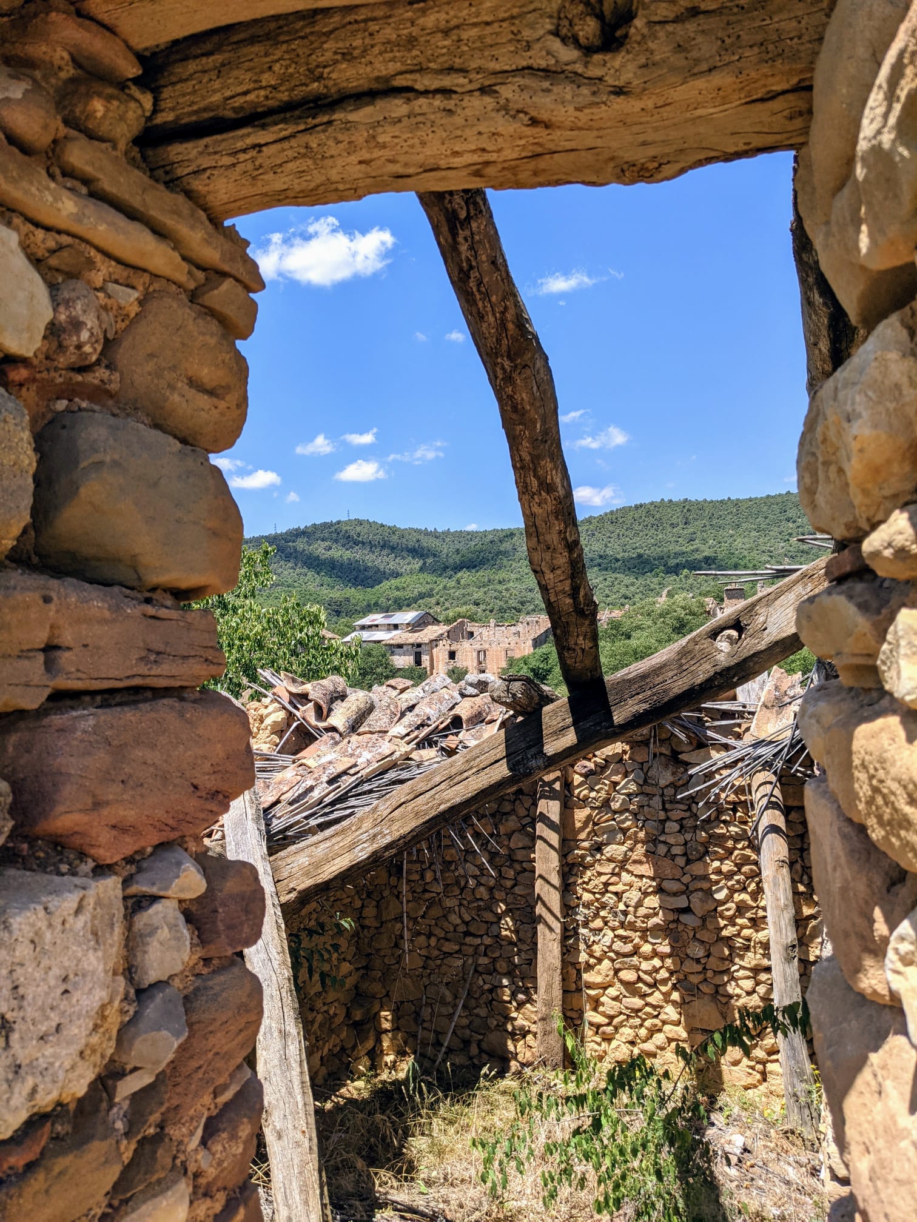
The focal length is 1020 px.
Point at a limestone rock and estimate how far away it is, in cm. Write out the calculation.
Position in the image: (133, 507)
Endpoints: (38, 451), (236, 564)
Span in pixels = sqrt((236 - 38)^2 + (564 - 451)^2) = 228 px
True span ≈ 39.2 cm
Depth = focal length * true span / span in pixels = 1020 * 39.2 / 228 = 175.4 cm
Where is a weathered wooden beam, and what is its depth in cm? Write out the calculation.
Position in the image: (555, 739)
Endpoints: (276, 886), (824, 583)
Span in pixels = sqrt((824 - 276)^2 + (886 - 583)^2) = 626 px
True span ≈ 201.8 cm
Depth = focal length * true span / span in pixels = 1020 * 201.8 / 626 = 328.8 cm
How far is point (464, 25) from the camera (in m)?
1.751
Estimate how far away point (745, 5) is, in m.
1.687
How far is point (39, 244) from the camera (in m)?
1.715
